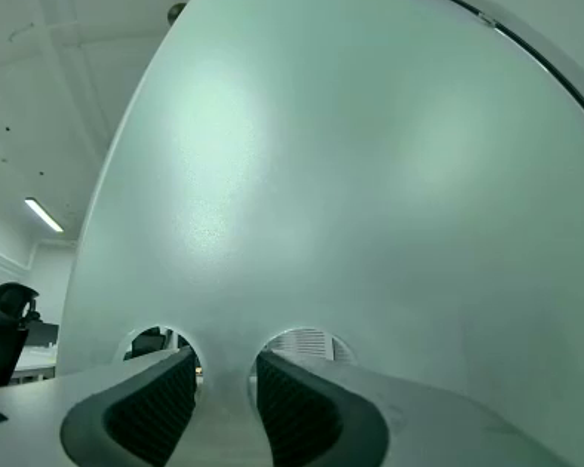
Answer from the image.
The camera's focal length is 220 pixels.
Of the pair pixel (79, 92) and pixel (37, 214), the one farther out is pixel (37, 214).
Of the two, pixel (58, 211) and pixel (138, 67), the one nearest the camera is pixel (138, 67).
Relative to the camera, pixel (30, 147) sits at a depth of 1.56 m.
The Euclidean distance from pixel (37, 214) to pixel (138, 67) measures 3.56 m.
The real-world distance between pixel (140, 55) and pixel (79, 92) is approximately 0.84 m.
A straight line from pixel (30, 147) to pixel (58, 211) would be 1.64 m long.
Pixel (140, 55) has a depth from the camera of 1.51 m.
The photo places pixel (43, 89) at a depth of 1.17 m.
